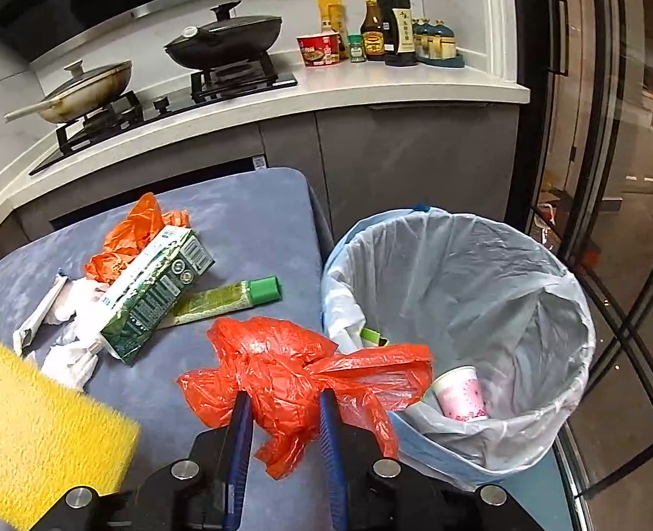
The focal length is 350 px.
Guess how far the red bag near (300, 371) is from the lens. Use inches.
4.9 inches
Guess how far pixel (468, 367) is from the lens. Use inches.
17.7 inches
Guess how far pixel (364, 493) is from the lens. Use inches.
2.6 inches
Guess how far the bin near (483, 274) is from the lens. Use inches.
15.0 inches
Guess how far pixel (184, 434) is from the lens. Use inches.
8.1 inches
